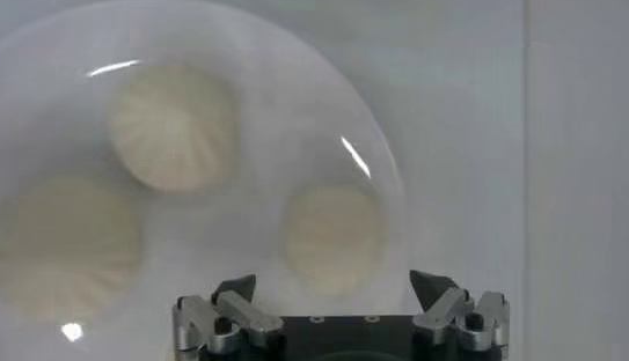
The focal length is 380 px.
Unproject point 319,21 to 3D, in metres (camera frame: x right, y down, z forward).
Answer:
(0.004, -0.128, 0.311)

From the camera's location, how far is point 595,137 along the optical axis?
0.44 meters

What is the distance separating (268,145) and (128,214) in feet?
0.35

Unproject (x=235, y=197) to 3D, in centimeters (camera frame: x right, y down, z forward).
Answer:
(-5.6, 1.2, 27.3)

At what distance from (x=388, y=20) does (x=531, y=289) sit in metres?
0.31

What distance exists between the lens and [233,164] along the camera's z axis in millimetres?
273

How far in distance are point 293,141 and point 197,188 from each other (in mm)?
78

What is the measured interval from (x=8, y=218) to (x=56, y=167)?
3.8 centimetres

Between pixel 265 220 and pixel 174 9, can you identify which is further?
pixel 265 220

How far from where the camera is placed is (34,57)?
22.1 cm

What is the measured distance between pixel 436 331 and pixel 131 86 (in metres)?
0.23

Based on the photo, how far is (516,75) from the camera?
0.40 m

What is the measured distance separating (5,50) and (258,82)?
14.7cm

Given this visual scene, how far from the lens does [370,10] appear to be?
0.33 meters

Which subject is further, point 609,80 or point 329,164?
point 609,80

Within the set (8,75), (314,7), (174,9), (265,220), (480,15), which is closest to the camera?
(8,75)

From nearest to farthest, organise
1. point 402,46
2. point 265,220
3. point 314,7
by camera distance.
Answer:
point 265,220, point 314,7, point 402,46

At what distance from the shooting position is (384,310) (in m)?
0.31

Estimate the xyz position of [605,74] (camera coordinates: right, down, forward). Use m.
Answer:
(0.349, -0.127, 0.454)

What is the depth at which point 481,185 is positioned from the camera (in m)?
0.37

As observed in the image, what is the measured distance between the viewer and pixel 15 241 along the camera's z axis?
218 millimetres

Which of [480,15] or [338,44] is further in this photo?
[480,15]

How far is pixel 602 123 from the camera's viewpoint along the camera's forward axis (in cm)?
45.0
